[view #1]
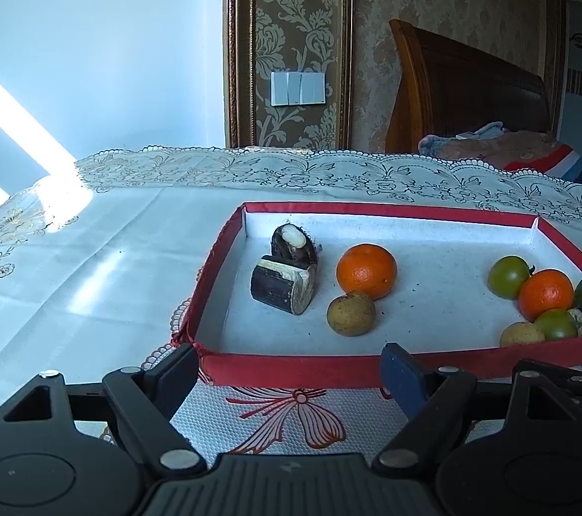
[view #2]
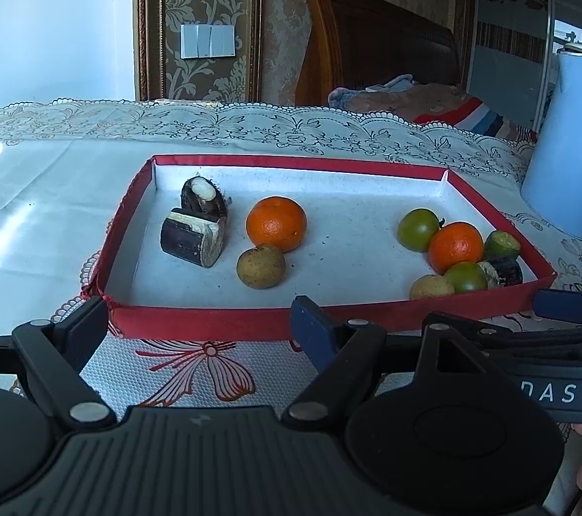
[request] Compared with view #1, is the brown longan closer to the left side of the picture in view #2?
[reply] yes
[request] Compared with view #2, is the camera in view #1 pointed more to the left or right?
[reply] left
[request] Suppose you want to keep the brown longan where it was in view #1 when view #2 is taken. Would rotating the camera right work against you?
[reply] yes
